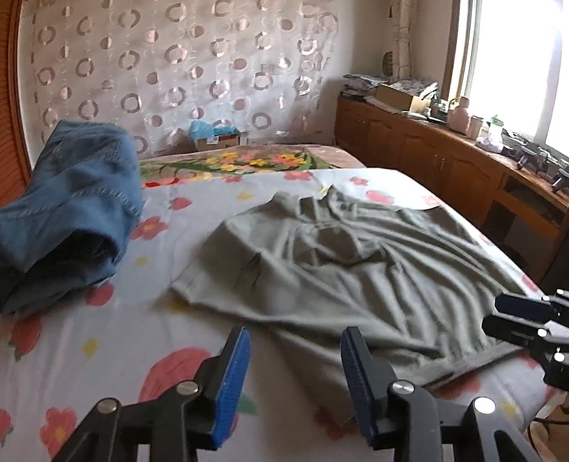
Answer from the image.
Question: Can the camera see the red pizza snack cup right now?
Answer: No

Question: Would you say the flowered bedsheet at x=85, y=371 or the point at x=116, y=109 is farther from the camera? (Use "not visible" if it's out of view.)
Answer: point at x=116, y=109

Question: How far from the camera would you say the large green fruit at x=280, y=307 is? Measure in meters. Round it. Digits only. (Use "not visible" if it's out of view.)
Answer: not visible

